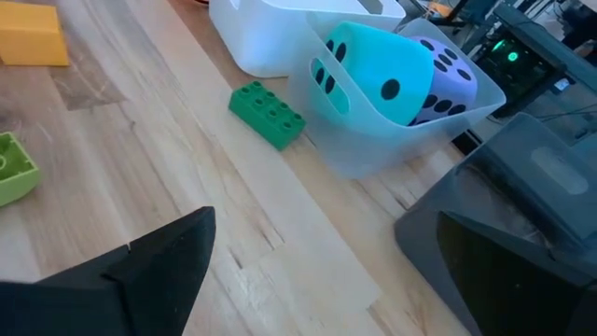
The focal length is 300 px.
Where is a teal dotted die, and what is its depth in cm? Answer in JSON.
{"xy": [386, 62], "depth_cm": 23.5}
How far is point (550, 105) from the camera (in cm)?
266.4
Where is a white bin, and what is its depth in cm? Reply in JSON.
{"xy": [364, 143], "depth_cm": 24.3}
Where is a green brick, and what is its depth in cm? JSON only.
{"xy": [266, 113], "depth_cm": 26.3}
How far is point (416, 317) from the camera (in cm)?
22.4
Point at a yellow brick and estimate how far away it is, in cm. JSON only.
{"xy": [32, 37], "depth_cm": 21.4}
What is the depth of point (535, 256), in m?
0.07
